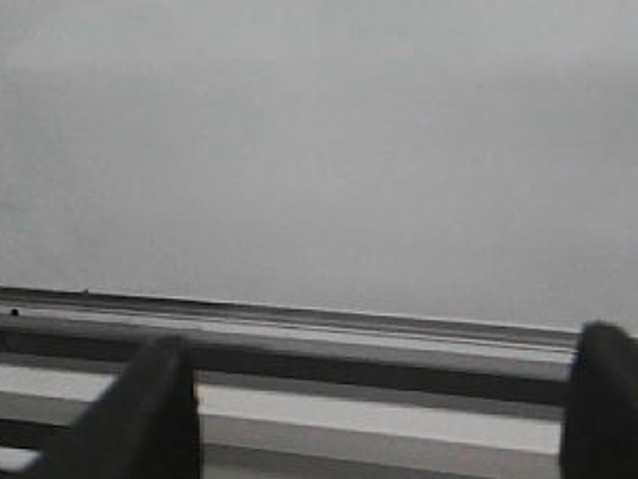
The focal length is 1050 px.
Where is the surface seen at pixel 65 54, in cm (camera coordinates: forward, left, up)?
(31.8, 7.6, 5.6)

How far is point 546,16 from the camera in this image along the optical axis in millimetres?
254

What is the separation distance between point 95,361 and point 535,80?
233 millimetres

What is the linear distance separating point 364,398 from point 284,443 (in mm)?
39

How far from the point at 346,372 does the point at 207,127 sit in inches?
4.27

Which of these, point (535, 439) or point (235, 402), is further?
point (235, 402)

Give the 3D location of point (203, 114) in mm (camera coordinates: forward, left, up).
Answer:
(316, 35, 37)

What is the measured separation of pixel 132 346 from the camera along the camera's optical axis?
406mm

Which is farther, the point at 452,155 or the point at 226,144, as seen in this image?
the point at 226,144

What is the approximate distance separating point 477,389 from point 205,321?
0.322ft

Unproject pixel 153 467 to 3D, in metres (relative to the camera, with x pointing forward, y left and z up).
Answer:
(0.098, 0.014, -0.020)

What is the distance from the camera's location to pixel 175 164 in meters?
0.334

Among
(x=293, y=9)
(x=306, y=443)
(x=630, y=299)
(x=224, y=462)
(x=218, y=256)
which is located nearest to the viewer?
(x=293, y=9)

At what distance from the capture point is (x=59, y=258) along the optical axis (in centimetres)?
38.6

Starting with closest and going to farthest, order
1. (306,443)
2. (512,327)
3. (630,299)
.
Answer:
(630,299)
(512,327)
(306,443)

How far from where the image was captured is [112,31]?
0.306 m

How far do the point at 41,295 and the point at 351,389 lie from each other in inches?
4.74

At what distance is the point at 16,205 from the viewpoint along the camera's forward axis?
37.4 cm

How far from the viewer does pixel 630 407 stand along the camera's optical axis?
0.306 feet

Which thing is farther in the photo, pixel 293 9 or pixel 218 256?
pixel 218 256

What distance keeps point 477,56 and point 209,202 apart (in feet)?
0.363

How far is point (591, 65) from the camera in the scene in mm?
260

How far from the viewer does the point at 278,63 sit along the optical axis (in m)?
0.293
